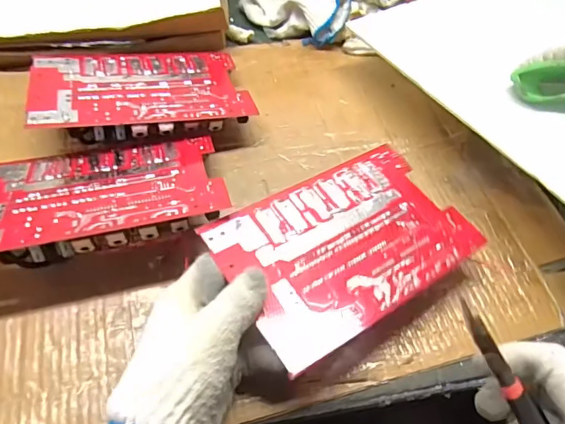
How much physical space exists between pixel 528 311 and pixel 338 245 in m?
0.175

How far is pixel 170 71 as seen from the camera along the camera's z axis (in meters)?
0.473

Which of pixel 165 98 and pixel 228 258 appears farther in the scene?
pixel 165 98

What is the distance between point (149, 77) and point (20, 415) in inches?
12.24

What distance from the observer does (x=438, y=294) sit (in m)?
0.379

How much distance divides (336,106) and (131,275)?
277 millimetres

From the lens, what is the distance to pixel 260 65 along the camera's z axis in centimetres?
53.2

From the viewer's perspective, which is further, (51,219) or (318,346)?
(51,219)

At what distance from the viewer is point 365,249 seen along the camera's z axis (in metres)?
0.352

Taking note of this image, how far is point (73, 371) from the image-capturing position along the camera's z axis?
13.25 inches

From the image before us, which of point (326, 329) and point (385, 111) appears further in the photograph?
point (385, 111)

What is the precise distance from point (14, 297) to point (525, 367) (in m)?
0.361

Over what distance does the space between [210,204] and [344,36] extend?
12.69 inches

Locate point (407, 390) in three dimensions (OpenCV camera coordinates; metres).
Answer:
(0.093, 0.132, 0.340)

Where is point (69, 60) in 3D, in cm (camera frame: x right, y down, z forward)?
(-21.2, -15.1, 46.0)

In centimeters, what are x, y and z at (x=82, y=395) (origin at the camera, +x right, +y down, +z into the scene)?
(-13.9, 12.8, 32.8)

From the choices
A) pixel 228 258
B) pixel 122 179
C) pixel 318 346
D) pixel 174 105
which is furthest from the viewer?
pixel 174 105

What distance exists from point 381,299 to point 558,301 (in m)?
0.174

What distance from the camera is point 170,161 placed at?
40.4cm

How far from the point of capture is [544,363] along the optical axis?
0.818 ft

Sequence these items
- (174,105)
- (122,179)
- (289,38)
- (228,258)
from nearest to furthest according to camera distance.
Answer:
1. (228,258)
2. (122,179)
3. (174,105)
4. (289,38)

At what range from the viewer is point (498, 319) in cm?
37.3

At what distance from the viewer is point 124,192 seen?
36.8 cm
